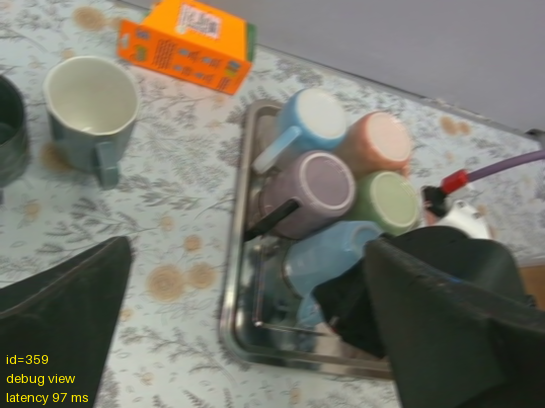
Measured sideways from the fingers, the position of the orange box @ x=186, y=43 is 7.6 cm left.
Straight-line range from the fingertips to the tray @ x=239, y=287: 31.8 cm.
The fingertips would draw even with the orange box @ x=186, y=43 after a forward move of 36.1 cm.
